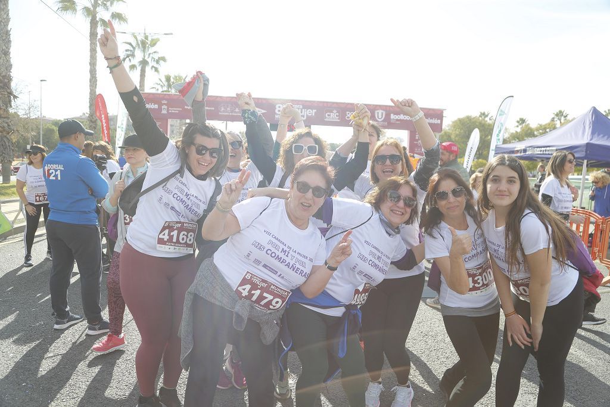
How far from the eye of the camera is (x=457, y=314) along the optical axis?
8.36ft

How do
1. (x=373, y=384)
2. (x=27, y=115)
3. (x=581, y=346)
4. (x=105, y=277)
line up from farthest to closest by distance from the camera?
(x=27, y=115), (x=105, y=277), (x=581, y=346), (x=373, y=384)

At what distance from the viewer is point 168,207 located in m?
2.53

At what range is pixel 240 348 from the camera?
7.21 ft

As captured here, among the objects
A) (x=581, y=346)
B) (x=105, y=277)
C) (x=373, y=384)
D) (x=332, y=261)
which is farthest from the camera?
(x=105, y=277)

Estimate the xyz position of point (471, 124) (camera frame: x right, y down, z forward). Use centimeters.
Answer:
(2315, -1093, 5347)

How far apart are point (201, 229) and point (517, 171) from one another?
2.13m

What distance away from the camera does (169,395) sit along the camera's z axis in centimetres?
262

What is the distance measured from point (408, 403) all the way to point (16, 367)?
319 cm

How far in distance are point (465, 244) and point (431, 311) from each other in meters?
3.00

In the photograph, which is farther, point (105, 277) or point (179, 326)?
point (105, 277)

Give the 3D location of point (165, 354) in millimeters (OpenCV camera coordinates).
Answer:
(-955, 1034, 2639)

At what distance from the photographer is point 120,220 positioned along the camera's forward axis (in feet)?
12.2

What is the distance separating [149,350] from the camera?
2.48 meters

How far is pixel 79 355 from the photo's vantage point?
11.5 feet

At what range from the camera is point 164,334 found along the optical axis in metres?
2.52

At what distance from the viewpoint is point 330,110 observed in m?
20.0

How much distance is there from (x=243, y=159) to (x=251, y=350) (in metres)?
2.65

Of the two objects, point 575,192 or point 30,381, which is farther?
point 575,192

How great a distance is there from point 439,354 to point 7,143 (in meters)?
14.6

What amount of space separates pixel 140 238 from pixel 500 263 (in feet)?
7.69

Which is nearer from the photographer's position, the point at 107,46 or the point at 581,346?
the point at 107,46

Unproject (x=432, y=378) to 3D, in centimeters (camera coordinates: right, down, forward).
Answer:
(111, 152, 335)
